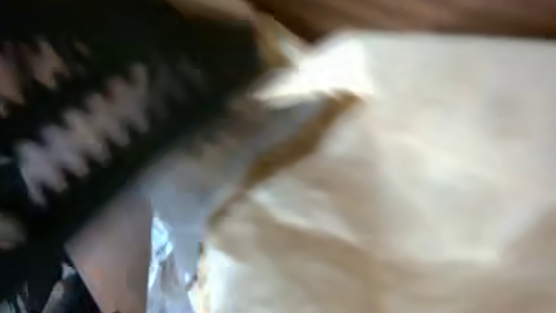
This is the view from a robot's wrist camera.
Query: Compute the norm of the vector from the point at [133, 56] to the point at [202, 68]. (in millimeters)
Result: 15mm
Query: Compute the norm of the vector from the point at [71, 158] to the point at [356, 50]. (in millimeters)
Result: 61mm
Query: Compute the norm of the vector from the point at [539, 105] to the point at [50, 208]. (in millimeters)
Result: 88mm
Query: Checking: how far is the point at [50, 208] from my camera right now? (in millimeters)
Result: 92mm
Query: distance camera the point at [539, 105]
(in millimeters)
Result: 83mm
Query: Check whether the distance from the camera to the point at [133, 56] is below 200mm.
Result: Yes
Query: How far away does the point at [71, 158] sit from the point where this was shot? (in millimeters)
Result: 95mm
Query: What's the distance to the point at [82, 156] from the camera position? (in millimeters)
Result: 96mm
